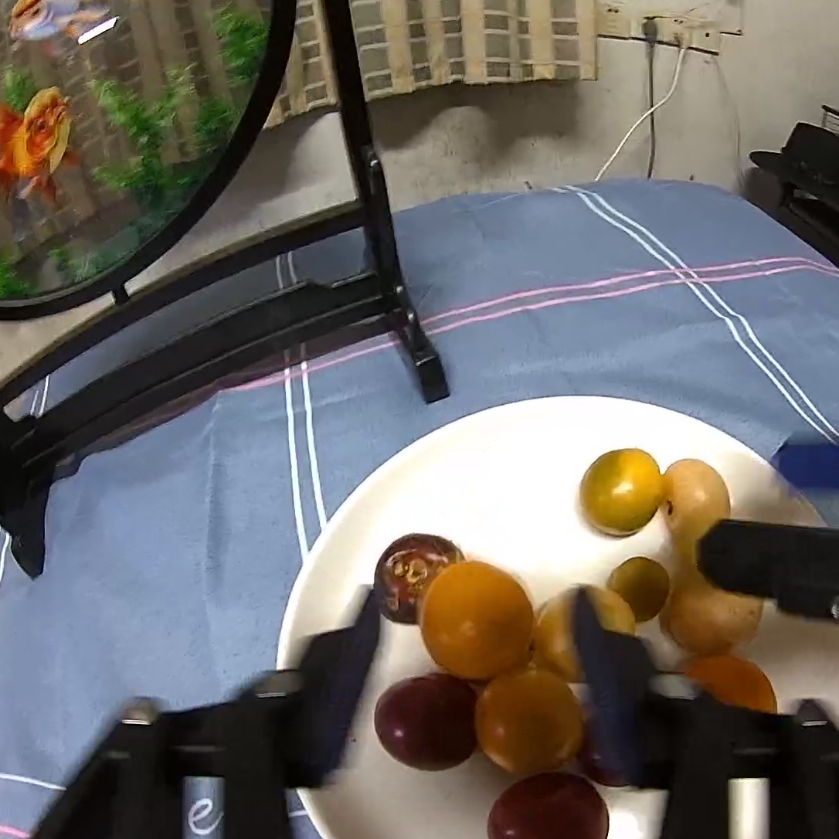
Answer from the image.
Next: the orange fruit @ 477,621 or the tabletop @ 552,293, which is closer to the camera? Use a full sentence.
Out of the orange fruit @ 477,621 and the tabletop @ 552,293, closest to the camera is the orange fruit.
What's the distance to the dark plums @ 548,826 from the camera position, in cm? Use a full sentence.
The z-distance from the camera to the dark plums @ 548,826 is 11.8 centimetres.
What's the orange fruit @ 477,621's width, in cm? Use a full sentence.
The orange fruit @ 477,621 measures 4.3 centimetres across.
How far apart, point to point, are the orange fruit @ 477,621 and the tabletop @ 552,293, in cm? Use a full sentence.
The orange fruit @ 477,621 and the tabletop @ 552,293 are 25.4 centimetres apart.
